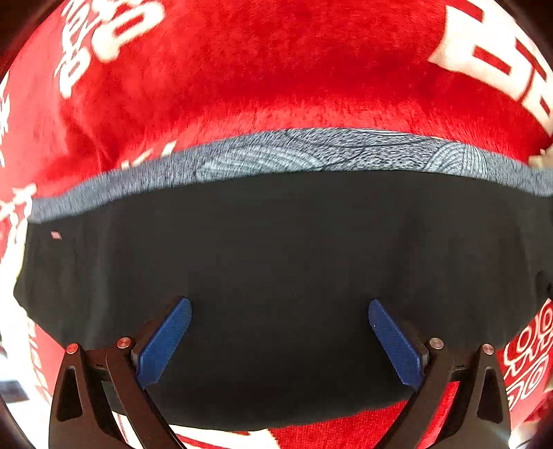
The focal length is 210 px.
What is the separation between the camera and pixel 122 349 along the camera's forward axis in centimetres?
6.0

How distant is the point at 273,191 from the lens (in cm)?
14.5

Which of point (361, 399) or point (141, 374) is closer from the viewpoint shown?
point (141, 374)

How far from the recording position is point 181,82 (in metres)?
0.122

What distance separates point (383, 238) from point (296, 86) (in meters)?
0.134

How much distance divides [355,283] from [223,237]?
0.091 meters

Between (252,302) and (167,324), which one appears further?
(252,302)

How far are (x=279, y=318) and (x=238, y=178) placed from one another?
4.01 inches

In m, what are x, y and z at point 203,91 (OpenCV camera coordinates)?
(-0.062, -0.117, 0.136)

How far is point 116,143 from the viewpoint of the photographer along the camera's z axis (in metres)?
0.168

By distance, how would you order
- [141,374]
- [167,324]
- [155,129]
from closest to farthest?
[141,374] → [167,324] → [155,129]

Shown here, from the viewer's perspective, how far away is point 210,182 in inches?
6.10

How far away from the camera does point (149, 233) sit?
150 mm

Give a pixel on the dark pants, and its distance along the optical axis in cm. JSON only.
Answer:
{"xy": [283, 276], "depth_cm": 13.1}

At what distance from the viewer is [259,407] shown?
0.334 feet

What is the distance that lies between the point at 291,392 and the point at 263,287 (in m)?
0.072

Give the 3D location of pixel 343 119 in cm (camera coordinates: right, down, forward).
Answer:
(5.6, -10.1, 16.1)

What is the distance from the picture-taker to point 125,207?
16.4 cm
